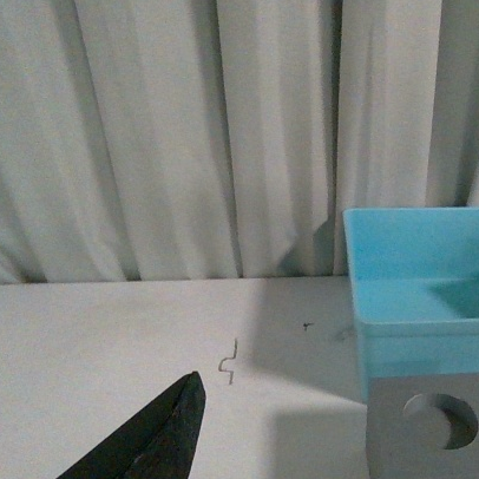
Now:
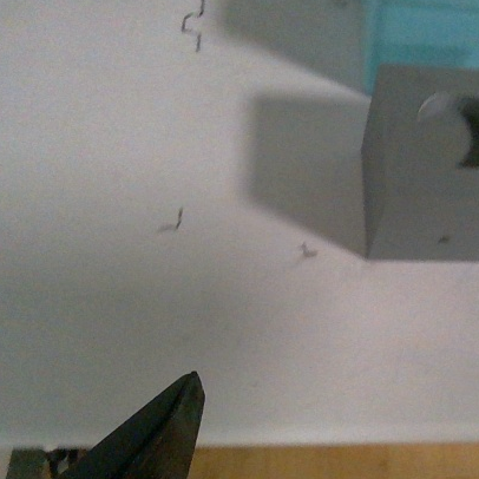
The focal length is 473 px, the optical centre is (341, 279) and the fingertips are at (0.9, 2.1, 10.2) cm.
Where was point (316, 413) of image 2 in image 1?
out of view
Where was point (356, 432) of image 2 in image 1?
out of view
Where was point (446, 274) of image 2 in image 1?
out of view
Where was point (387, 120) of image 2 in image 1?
[379, 419]
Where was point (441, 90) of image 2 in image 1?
[419, 391]
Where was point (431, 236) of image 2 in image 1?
out of view
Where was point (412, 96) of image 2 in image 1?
[397, 398]
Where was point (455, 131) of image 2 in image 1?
[436, 421]
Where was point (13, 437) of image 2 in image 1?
out of view
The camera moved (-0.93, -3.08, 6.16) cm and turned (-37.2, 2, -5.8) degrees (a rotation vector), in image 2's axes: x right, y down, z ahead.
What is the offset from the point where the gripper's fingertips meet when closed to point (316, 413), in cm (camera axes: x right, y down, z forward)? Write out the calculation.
Match in image 1: out of view, so can't triangulate
Depth ≈ 27.3 cm
Right of the camera = (x − centre x) × depth / focal length = (316 − 341) × 27.3 / 473 = -1.4 cm
Down from the camera = (y − centre y) × depth / focal length = (413 − 279) × 27.3 / 473 = 7.7 cm
Offset = (right, down, depth) − fingertips = (-1.4, 7.7, 27.3) − (0.9, 2.1, 10.2) = (-2.3, 5.6, 17.1) cm
Would closing now pinch that exact spot? no
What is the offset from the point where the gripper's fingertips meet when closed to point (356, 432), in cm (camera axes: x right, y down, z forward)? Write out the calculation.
Match in image 1: out of view, so can't triangulate
Depth ≈ 27.1 cm
Right of the camera = (x − centre x) × depth / focal length = (356 − 341) × 27.1 / 473 = 0.9 cm
Down from the camera = (y − centre y) × depth / focal length = (432 − 279) × 27.1 / 473 = 8.8 cm
Offset = (right, down, depth) − fingertips = (0.9, 8.8, 27.1) − (0.9, 2.1, 10.2) = (0.0, 6.7, 16.9) cm
Would closing now pinch that exact spot? no
